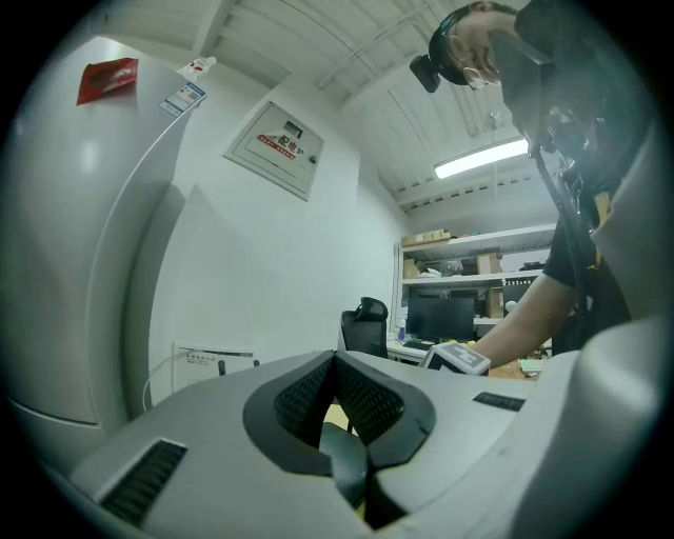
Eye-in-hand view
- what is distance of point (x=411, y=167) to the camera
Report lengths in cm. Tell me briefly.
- The range from the camera to point (x=411, y=167) is 178.1cm.
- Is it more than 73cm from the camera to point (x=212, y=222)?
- no
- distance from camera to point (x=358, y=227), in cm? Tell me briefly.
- Seen from the camera, point (x=358, y=227) lies at a depth of 147.8cm.
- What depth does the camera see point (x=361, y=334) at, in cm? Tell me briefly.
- Point (x=361, y=334) is at a depth of 101.2cm.
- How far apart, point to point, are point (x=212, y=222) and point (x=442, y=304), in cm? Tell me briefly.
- Measured in 3D, the distance from point (x=212, y=222) to point (x=442, y=304) is 168.5cm.
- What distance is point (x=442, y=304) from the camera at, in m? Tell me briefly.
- Measured from the camera, point (x=442, y=304) is 1.249m away.
